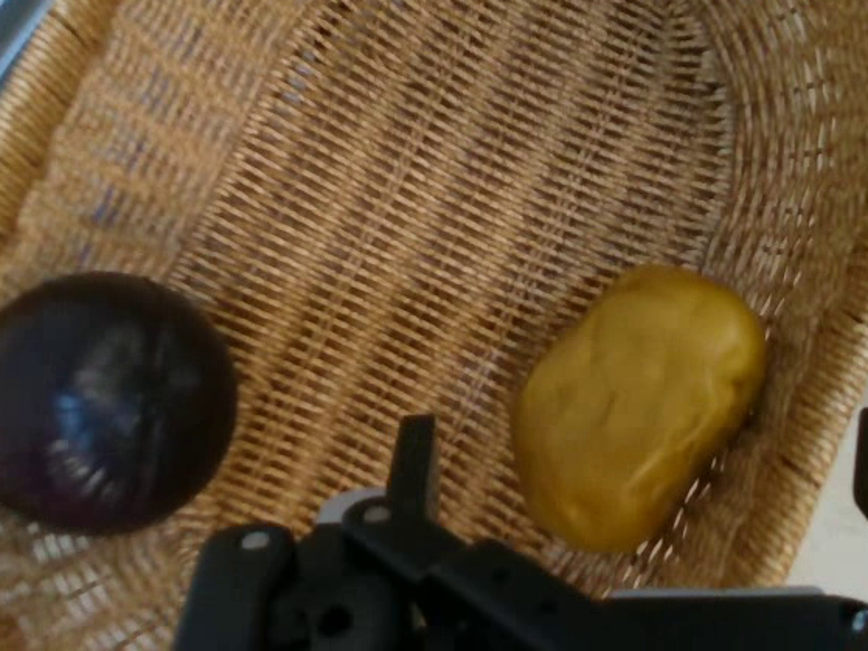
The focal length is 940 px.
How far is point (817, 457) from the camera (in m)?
0.250
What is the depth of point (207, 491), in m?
0.329
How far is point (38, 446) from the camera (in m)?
0.260
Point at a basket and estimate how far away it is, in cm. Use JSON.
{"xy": [388, 131], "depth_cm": 34.3}
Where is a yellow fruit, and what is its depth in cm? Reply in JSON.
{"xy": [646, 387], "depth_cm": 26.9}
